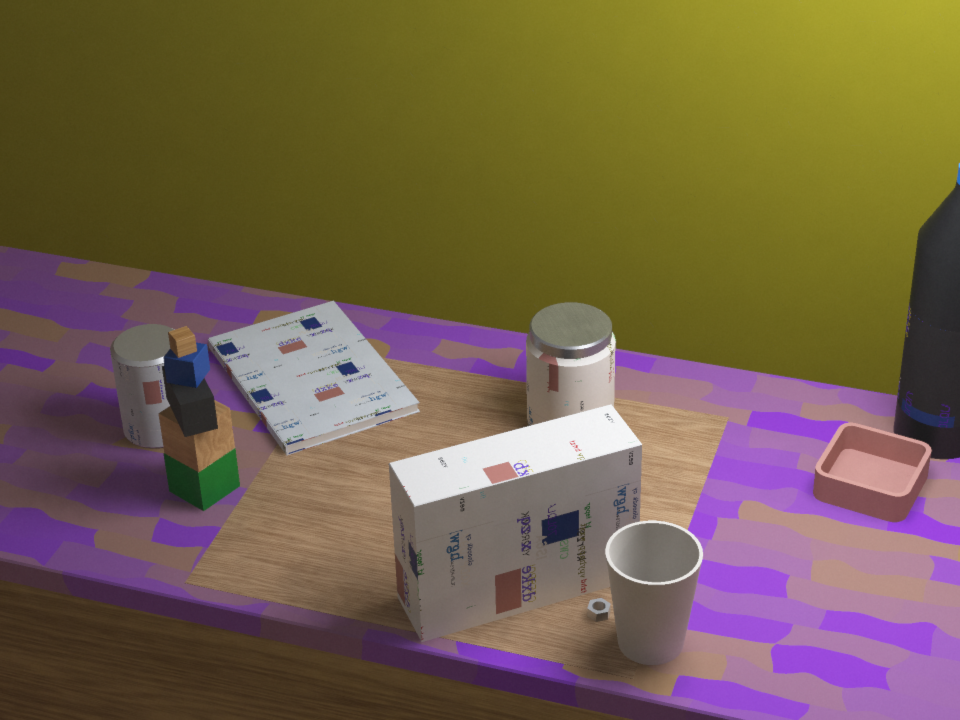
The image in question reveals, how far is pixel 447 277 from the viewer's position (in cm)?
240.8

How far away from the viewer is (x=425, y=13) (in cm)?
220.3

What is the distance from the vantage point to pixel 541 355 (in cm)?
188.8

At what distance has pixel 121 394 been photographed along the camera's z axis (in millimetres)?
1925

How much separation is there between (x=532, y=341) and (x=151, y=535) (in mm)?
419

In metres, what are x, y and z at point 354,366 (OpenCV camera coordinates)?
(-0.135, 0.007, 2.042)

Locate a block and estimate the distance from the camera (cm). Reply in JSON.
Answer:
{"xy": [192, 407], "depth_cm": 179.1}

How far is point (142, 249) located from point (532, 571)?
1.03 meters

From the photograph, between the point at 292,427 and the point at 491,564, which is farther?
the point at 292,427

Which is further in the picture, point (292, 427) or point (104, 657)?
point (104, 657)

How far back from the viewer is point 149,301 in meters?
2.18

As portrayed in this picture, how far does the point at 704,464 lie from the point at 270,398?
18.07 inches

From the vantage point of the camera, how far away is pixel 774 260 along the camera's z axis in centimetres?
224.0

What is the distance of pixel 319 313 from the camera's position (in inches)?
83.76

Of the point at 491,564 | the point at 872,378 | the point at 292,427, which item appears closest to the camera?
the point at 491,564

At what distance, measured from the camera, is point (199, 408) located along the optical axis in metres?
1.79

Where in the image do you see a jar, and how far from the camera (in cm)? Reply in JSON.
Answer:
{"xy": [569, 362], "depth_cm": 187.7}

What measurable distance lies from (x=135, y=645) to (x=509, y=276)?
2.528 ft

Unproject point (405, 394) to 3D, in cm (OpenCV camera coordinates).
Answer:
(-7.8, 3.6, 199.9)
